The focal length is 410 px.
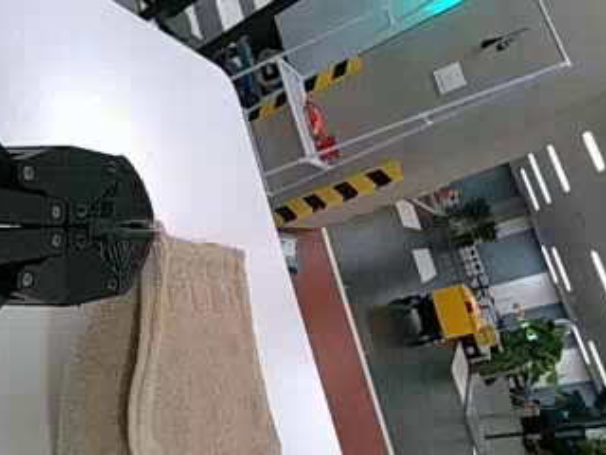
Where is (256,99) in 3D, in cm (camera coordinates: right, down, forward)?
(-28.0, -77.0, 245.7)

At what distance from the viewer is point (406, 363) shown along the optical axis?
13.709ft

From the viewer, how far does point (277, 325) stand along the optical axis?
20.63 inches

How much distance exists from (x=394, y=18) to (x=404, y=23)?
2.93 inches

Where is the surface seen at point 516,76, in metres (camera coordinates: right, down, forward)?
(0.969, -0.687, 1.882)

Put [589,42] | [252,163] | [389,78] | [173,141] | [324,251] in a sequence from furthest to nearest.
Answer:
[324,251]
[389,78]
[589,42]
[252,163]
[173,141]

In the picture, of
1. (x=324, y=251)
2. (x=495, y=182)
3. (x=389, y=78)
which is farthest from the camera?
(x=495, y=182)

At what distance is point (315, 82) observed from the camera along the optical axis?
2288 millimetres

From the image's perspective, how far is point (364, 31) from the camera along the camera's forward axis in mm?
2244

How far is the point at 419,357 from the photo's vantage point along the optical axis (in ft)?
15.554

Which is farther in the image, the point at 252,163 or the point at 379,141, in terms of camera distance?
the point at 379,141

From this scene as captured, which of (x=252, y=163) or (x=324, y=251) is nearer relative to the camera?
(x=252, y=163)

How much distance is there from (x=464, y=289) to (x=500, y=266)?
1104.2 cm

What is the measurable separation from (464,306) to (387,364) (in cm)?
136.9

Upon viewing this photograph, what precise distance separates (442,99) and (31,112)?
6.524 ft

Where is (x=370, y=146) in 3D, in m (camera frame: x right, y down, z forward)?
(0.343, -0.413, 2.114)

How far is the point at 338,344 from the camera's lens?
2.804 metres

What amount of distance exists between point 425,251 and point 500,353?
8.456ft

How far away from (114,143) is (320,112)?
1988mm

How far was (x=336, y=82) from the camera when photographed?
7.357 feet

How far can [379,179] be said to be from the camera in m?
2.139

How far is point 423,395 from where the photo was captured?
14.231ft

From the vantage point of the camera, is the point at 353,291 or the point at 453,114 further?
the point at 353,291
